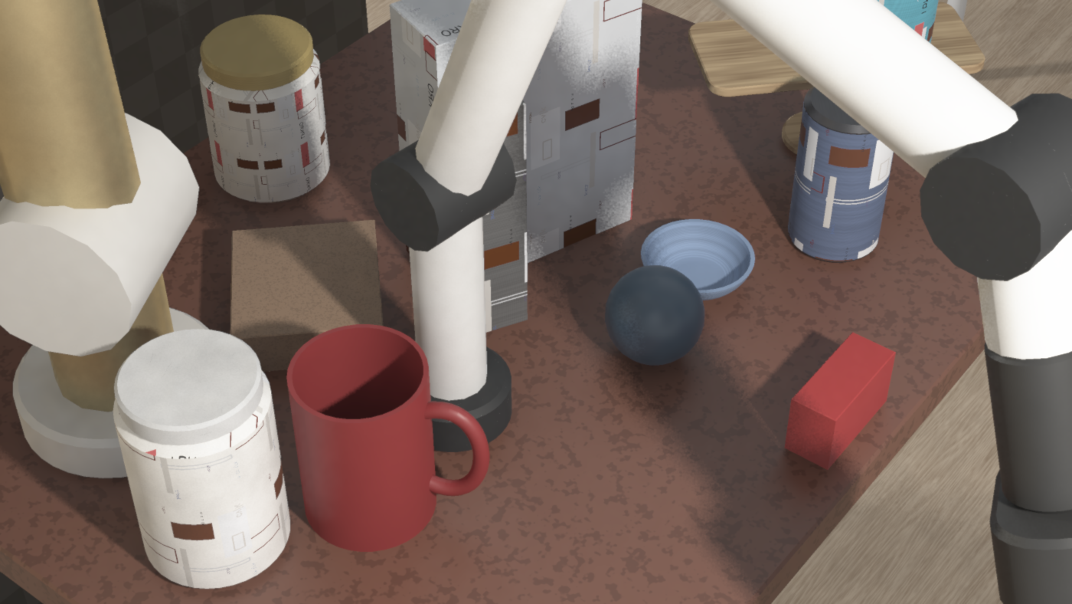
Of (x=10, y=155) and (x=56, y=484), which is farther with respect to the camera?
(x=56, y=484)

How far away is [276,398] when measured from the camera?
1119 mm

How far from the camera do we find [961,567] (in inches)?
74.96

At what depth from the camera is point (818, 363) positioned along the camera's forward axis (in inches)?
44.98

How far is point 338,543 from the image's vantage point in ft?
3.35

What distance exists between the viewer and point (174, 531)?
96.2cm

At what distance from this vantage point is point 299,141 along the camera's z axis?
1239mm

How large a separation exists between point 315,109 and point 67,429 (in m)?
0.32

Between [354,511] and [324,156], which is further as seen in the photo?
[324,156]

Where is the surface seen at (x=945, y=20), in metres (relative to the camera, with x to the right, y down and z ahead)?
(0.313, -0.215, 1.294)

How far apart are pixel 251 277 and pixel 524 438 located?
225 millimetres

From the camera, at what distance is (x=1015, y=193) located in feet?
2.20

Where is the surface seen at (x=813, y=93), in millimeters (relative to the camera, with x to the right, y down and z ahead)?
(192, -144, 1166)

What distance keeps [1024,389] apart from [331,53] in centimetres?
112.8

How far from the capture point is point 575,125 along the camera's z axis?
1.16 m

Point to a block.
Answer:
[839, 400]

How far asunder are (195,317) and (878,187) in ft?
1.59

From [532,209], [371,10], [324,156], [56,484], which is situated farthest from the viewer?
[371,10]

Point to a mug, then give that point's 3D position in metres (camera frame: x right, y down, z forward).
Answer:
[376, 457], at (-0.091, 0.089, 0.968)
